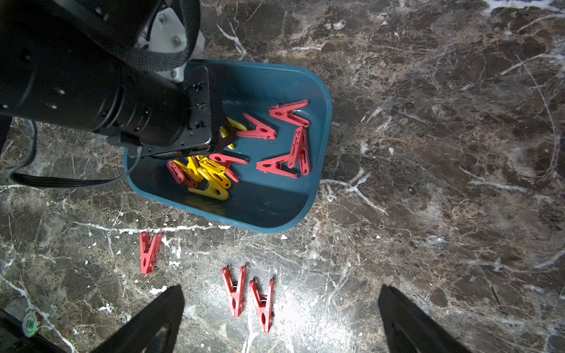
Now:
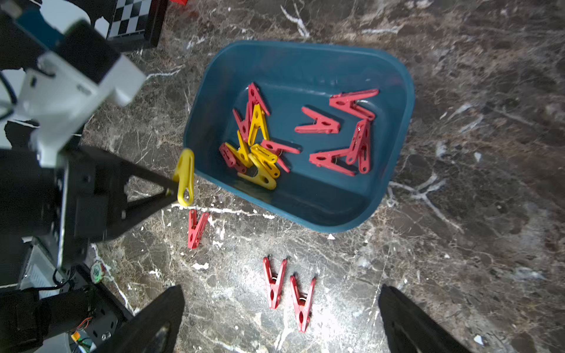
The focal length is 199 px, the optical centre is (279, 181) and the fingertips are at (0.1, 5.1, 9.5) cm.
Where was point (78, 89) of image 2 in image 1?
out of view
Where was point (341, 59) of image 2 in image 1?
[271, 75]
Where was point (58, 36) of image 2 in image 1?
out of view
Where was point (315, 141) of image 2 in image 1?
[259, 150]
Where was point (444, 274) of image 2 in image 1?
[378, 253]
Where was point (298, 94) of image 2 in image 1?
[241, 107]
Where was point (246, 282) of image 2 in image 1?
[207, 296]
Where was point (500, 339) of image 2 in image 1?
[423, 297]
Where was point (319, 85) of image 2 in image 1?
[259, 98]
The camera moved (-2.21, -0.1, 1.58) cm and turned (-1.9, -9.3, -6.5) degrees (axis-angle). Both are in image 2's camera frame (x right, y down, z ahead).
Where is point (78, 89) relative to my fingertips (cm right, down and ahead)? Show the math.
Match in image 1: out of view, so can't triangulate
Depth ~ 13.2 cm
Right of the camera ~ -13.4 cm
Down from the camera ~ -5.7 cm
From the fingertips = (right, down, depth) - fingertips = (-13.4, -5.7, 13.2) - (0.1, 5.1, 9.5) = (-13.5, -10.8, 3.7) cm
Would closing now pinch that exact spot? no
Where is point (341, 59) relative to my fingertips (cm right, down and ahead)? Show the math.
Match in image 1: (271, 75)
Lens distortion: small
Corrected for the turn = (271, 75) rotated by (1.9, 9.3, 6.5) degrees = (316, 67)
Parallax in x = 316 - 341 = -25 px
Pixels from centre = 316 - 279 = 37 px
Depth = (focal length * move right - pixels from centre * move ahead) / parallax = (199 * (-2.21) - 37 * 1.58) / (-25) = (-439.79 - 58.46) / (-25) = -498.25 / (-25) = 19.9 cm
Right of the camera ~ 6.2 cm
Down from the camera ~ -11.4 cm
From the fingertips = (right, down, depth) - fingertips = (6.2, -11.4, 19.9) - (0.1, 5.1, 9.5) = (6.1, -16.5, 10.4) cm
Would closing now pinch that exact spot? no
